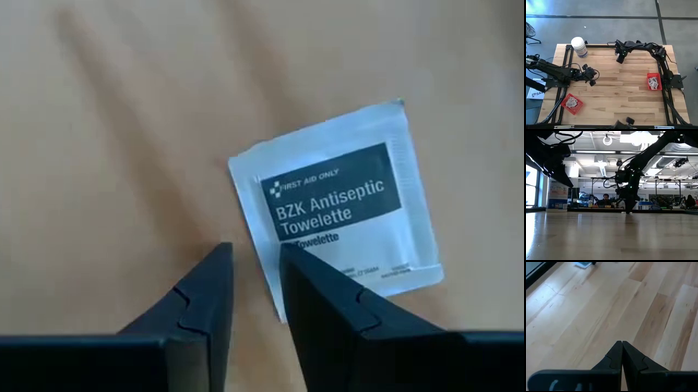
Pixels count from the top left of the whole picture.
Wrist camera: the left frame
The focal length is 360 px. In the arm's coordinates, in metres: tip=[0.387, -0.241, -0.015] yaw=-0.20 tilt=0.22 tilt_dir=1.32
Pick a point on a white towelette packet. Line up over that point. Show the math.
White towelette packet: pixel (336, 202)
Going straight down, the gripper lands at: (262, 257)
Offset right in the picture ≈ 0.018 m
Offset up in the picture ≈ 0.019 m
Picture right, in the arm's axes = (cos(yaw), sin(yaw)) = (cos(-0.20), sin(-0.20)) = (0.980, -0.199)
Picture up, in the arm's axes = (-sin(yaw), cos(yaw)) = (0.199, 0.980)
Move = offset right * picture right + offset up * picture up = 0.018 * (0.980, -0.199) + 0.019 * (0.199, 0.980) = (0.021, 0.015) m
Target = tip + move = (0.387, -0.241) + (0.021, 0.015) = (0.408, -0.226) m
Length of the move = sqrt(0.021^2 + 0.015^2) = 0.026 m
Already lined up (within 0.02 m)? 0.026 >= 0.02, so no
